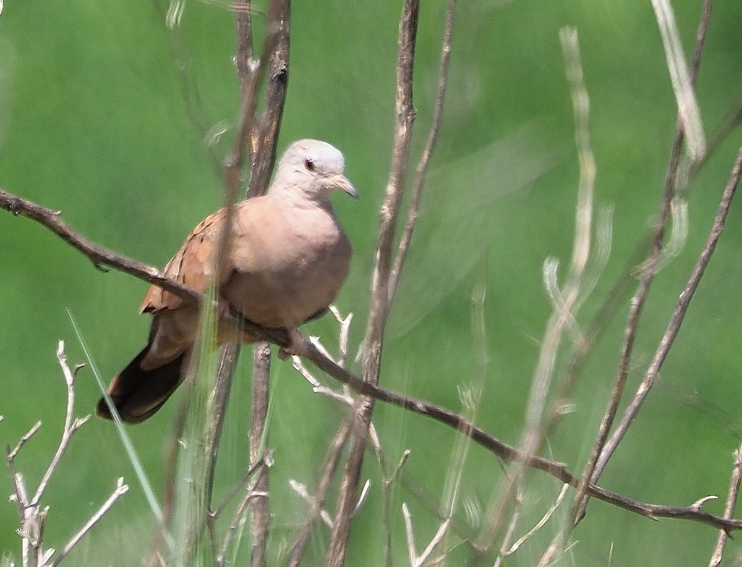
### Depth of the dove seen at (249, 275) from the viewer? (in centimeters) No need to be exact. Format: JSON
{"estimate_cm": 61}

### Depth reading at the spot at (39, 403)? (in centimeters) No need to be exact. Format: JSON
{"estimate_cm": 88}

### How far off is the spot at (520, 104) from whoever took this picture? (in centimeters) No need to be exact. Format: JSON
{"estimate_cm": 84}

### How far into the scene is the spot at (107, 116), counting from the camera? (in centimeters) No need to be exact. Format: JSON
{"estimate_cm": 91}

